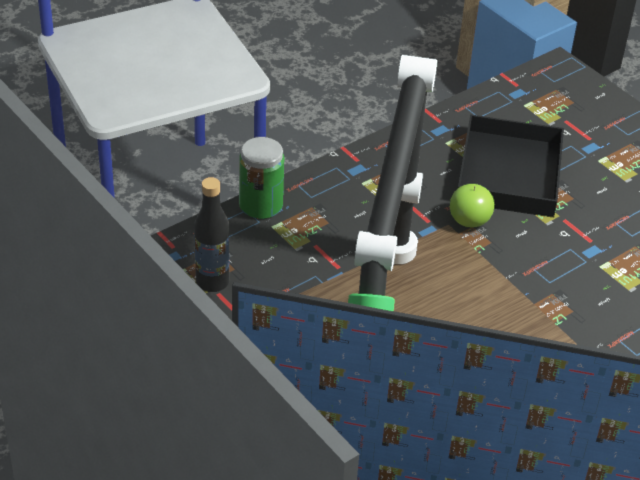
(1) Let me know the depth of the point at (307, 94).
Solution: Around 3.95 metres
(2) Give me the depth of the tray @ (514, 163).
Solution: Around 2.79 metres
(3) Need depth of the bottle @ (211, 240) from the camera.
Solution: Around 2.42 metres
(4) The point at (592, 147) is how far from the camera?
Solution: Around 2.84 metres
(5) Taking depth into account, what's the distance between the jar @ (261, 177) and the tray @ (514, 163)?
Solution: Around 0.54 metres
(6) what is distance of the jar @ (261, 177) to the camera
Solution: Around 2.57 metres
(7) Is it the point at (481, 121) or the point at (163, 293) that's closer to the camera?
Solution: The point at (163, 293)
